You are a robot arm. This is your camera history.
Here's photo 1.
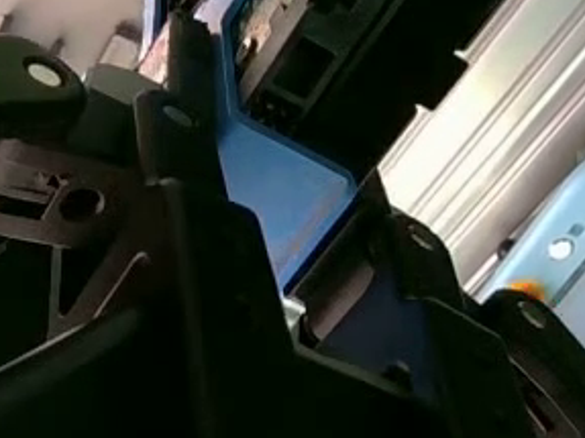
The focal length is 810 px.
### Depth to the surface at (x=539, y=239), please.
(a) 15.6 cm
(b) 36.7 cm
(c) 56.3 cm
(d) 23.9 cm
c

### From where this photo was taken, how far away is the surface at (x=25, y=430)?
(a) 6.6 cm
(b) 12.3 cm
a

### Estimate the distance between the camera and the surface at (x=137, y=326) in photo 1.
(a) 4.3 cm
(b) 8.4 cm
b

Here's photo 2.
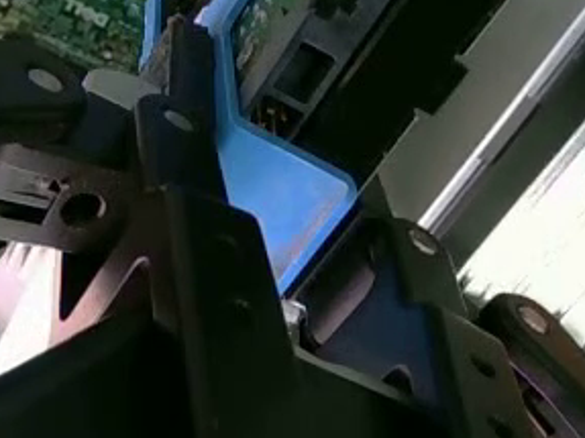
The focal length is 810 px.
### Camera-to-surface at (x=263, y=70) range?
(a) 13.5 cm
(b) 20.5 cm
a

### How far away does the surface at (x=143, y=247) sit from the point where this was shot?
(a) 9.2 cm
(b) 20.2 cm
a

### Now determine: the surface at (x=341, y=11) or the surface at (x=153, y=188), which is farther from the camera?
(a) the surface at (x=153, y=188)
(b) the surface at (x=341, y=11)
b

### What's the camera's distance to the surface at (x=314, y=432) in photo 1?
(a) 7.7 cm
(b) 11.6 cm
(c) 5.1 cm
a

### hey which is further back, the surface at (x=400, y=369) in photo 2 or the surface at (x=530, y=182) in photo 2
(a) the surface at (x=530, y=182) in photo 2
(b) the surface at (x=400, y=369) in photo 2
a

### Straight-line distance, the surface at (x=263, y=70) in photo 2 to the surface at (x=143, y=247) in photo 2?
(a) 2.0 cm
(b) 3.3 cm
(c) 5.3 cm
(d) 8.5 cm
c

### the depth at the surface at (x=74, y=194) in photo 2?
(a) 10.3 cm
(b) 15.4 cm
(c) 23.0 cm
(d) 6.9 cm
a

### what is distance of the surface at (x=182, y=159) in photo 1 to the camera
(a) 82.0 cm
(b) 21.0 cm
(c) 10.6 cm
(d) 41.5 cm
c

